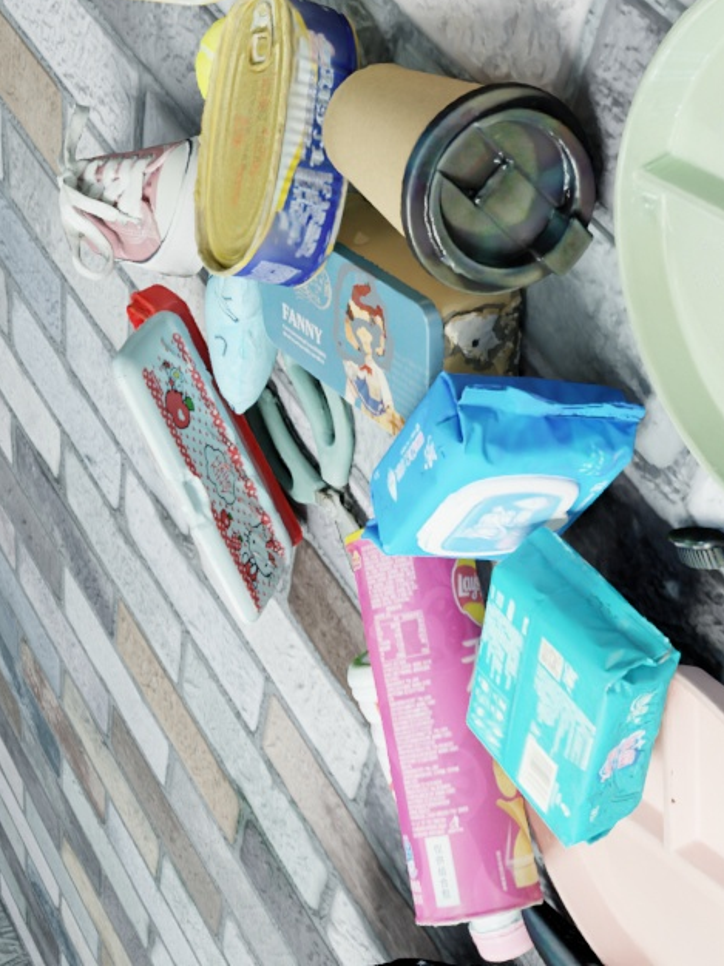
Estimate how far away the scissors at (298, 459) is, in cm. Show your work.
Edge pixels: (278, 362), (362, 527)
Actual size across the view ≈ 12.3 cm
Apparent size = √((362 − 278)² + (527 − 362)²) = 185 px
Focal length ≈ 1420 px
Depth = focal length × actual size / apparent size = 1420 × 12.3 / 185 = 94.4 cm
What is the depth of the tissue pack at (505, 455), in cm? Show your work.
Edge pixels: (375, 466), (627, 466)
Actual size across the view ≈ 12.0 cm
Apparent size = 627 − 375 = 252 px
Depth = focal length × actual size / apparent size = 1420 × 12.0 / 252 = 67.6 cm
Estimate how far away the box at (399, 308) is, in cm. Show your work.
Edge pixels: (336, 243), (516, 372)
Actual size across the view ≈ 11.8 cm
Apparent size = √((516 − 336)² + (372 − 243)²) = 221 px
Depth = focal length × actual size / apparent size = 1420 × 11.8 / 221 = 75.8 cm
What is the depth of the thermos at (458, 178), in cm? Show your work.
Edge pixels: (331, 161), (593, 161)
Actual size across the view ≈ 12.0 cm
Apparent size = 593 − 331 = 262 px
Depth = focal length × actual size / apparent size = 1420 × 12.0 / 262 = 65.0 cm
